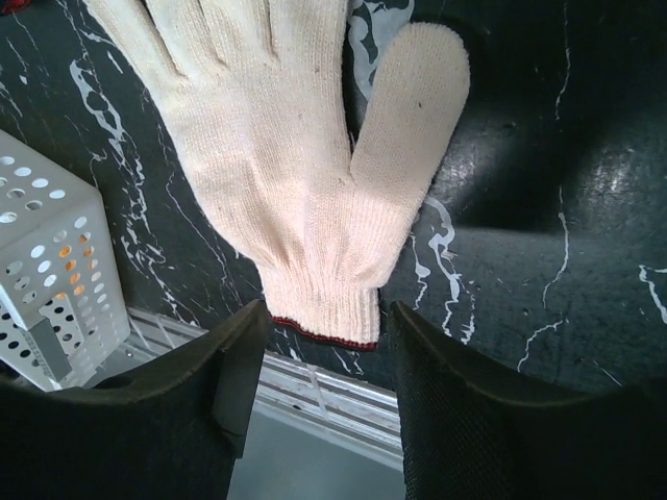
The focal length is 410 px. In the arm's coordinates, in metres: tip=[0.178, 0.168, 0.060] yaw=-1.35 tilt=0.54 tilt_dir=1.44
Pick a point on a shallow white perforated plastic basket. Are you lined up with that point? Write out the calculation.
Shallow white perforated plastic basket: pixel (58, 273)
Spot straight below the gripper: (373, 249)
Gap right in the image ≈ -0.207 m
Gap up in the image ≈ -0.073 m
Image right, in the arm's axes = (cos(yaw), sin(yaw)) = (cos(-1.35), sin(-1.35)) = (0.219, -0.976)
Image up, in the arm's axes = (-sin(yaw), cos(yaw)) = (0.976, 0.219)
Move = gap right × image right + gap up × image up = -0.207 × (0.219, -0.976) + (-0.073) × (0.976, 0.219) = (-0.117, 0.186) m
Target = tip + move = (0.178, 0.168) + (-0.117, 0.186) = (0.061, 0.354) m
Distance to move = √((-0.117)² + 0.186²) = 0.220 m
Lined up (within 0.02 m)? 0.220 ≥ 0.02, so no
